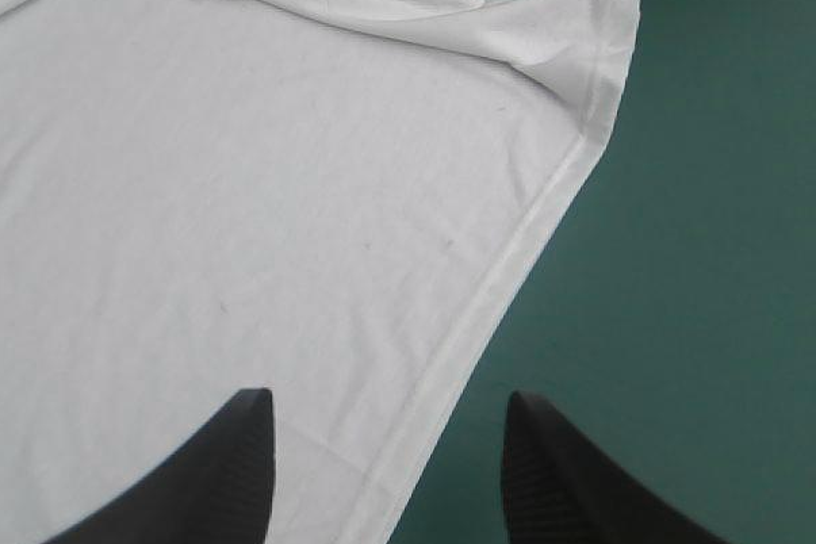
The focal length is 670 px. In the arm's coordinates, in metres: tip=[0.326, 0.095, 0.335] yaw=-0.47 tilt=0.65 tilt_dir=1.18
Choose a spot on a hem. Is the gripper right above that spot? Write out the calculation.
Hem: pixel (491, 307)
Going straight down, the gripper lands at: (408, 450)
Offset right in the picture ≈ 0.048 m
Offset up in the picture ≈ 0.079 m
Picture right, in the arm's axes = (cos(yaw), sin(yaw)) = (cos(-0.47), sin(-0.47)) = (0.892, -0.453)
Picture up, in the arm's axes = (-sin(yaw), cos(yaw)) = (0.453, 0.892)
Move = offset right · picture right + offset up · picture up = 0.048 · (0.892, -0.453) + 0.079 · (0.453, 0.892) = (0.079, 0.049) m
Goal = tip + move = (0.326, 0.095) + (0.079, 0.049) = (0.405, 0.144) m
Length of the move = √(0.079² + 0.049²) = 0.093 m
Lined up (within 0.02 m)? 0.093 ≥ 0.02, so no
